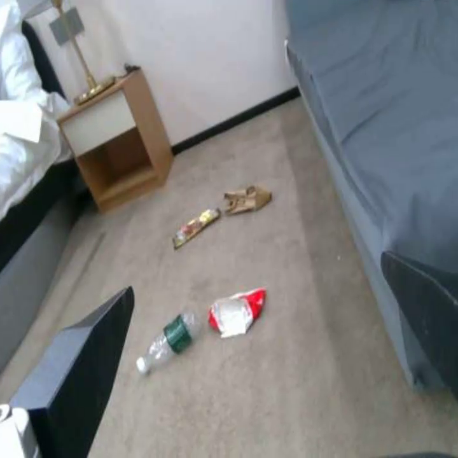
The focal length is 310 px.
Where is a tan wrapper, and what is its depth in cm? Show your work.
Position in the image: (247, 200)
Opposite edges: (226, 203), (271, 194)
Size in the image = √((271 - 226)² + (203 - 194)²) = 46 px
Real size ≈ 17.3 cm
Distance from the camera = focal length × real size / size in the image = 310 × 17.3 / 46 = 116.6 cm
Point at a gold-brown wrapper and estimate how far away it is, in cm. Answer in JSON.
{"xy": [195, 227], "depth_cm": 120.3}
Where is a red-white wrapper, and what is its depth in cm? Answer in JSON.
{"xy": [237, 313], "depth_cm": 79.7}
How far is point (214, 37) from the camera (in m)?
1.667
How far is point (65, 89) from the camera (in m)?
1.791
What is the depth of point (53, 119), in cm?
161.1
